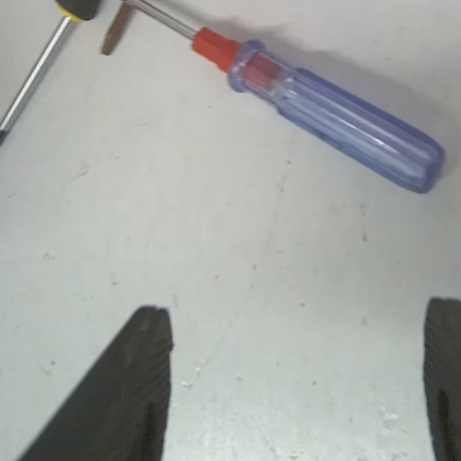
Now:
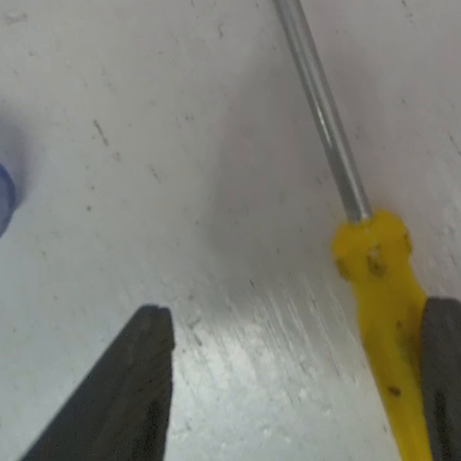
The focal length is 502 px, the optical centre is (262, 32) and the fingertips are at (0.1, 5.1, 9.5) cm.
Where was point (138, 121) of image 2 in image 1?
out of view
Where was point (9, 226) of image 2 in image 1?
[433, 188]
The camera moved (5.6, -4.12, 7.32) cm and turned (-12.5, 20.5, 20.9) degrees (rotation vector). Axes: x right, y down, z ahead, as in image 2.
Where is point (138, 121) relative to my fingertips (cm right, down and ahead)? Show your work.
Match in image 1: out of view, so can't triangulate
Depth ≈ 11.1 cm
Right of the camera = (x - centre x) × depth / focal length = (138 - 262) × 11.1 / 502 = -2.7 cm
Down from the camera = (y - centre y) × depth / focal length = (121 - 32) × 11.1 / 502 = 2.0 cm
From the fingertips = (right, down, depth) - fingertips = (-2.7, 2.0, 11.1) - (0.1, 5.1, 9.5) = (-2.8, -3.1, 1.6) cm
Between the fingers? no
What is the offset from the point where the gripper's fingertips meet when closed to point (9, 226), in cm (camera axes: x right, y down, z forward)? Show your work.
Match in image 1: (433, 188)
Lens distortion: small
Without the rotation = (433, 188) rotated by (12.5, -20.5, -20.9) degrees = (269, 36)
Parallax in x = 269 - 9 = 260 px
Pixels from centre = 269 - 262 = 7 px
Depth = (focal length × move right - pixels from centre × move ahead) / parallax = (502 × 5.6 - 7 × 7.32) / 260 = (2811.2 - 51.24) / 260 = 2759.96 / 260 = 10.6 cm
Right of the camera ≈ -5.4 cm
Down from the camera ≈ 3.9 cm
From the fingertips = (right, down, depth) - fingertips = (-5.4, 3.9, 10.6) - (0.1, 5.1, 9.5) = (-5.5, -1.2, 1.1) cm
Between the fingers? no
